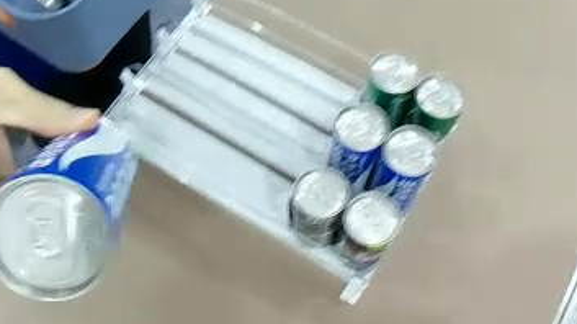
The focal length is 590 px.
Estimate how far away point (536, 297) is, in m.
0.62
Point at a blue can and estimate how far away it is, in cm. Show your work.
Pixel: (407, 156)
Opposite edges: (383, 152), (426, 178)
Size in the image = sqrt((426 - 383)**2 + (178 - 152)**2) = 50 px
Real size ~ 4.8 cm
Depth = focal length * real size / size in the image = 590 * 4.8 / 50 = 56.6 cm
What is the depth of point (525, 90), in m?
0.72
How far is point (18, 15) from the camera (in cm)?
41.2
